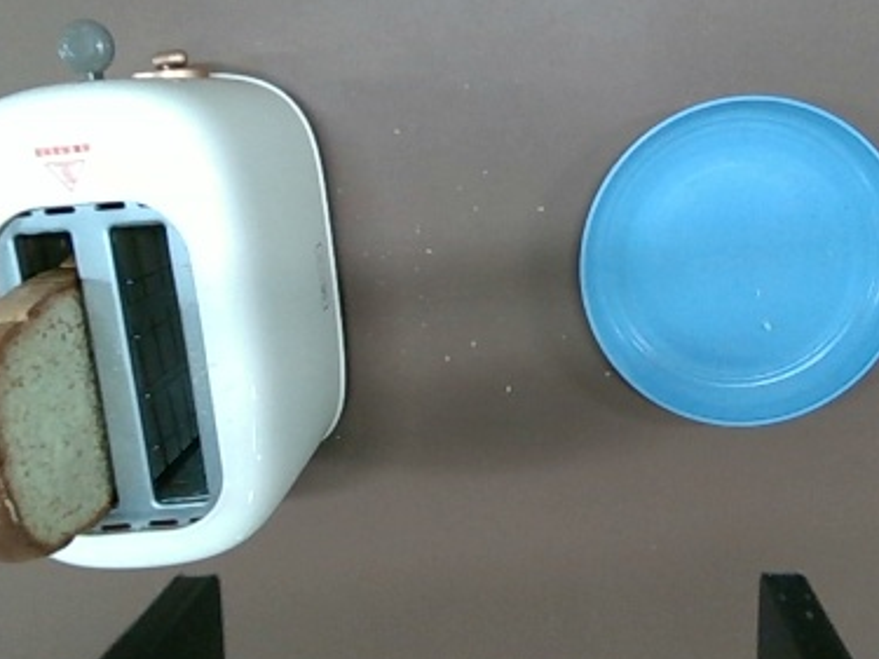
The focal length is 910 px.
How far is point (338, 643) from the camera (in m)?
0.601
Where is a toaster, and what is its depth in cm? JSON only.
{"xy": [172, 179], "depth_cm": 38.6}
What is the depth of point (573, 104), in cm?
54.2
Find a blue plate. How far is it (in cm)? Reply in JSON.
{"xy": [748, 228], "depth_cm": 54.9}
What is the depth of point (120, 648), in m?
0.124
